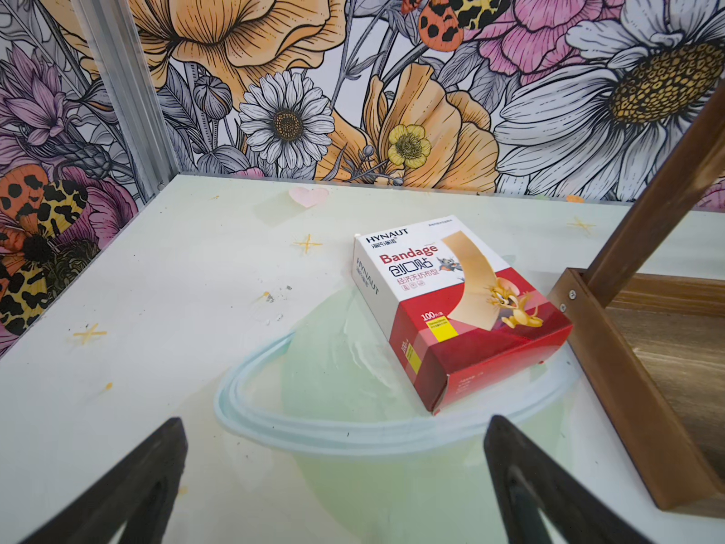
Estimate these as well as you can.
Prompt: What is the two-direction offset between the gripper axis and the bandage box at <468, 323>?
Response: right by 84 millimetres, then down by 35 millimetres

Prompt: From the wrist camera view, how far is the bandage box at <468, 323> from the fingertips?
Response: 135 millimetres

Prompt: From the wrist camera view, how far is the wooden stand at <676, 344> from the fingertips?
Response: 305 millimetres

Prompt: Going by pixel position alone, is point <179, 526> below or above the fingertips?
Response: below

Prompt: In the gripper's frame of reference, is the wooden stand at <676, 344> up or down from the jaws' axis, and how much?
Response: down by 75 millimetres

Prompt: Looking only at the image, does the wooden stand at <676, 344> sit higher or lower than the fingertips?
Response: higher

